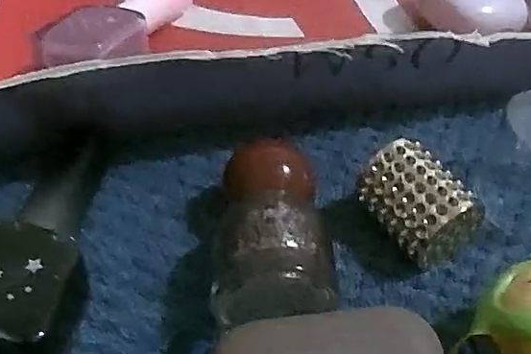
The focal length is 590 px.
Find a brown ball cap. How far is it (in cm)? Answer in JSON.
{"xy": [270, 173], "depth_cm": 15.4}
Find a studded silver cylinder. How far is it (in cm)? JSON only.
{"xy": [420, 200], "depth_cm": 15.7}
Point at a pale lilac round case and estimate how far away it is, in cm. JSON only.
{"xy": [475, 4], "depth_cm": 24.2}
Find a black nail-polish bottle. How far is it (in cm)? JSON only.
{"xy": [10, 287], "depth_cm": 12.1}
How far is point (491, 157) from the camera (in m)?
0.207
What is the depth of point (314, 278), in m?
0.134
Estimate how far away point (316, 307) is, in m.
0.137
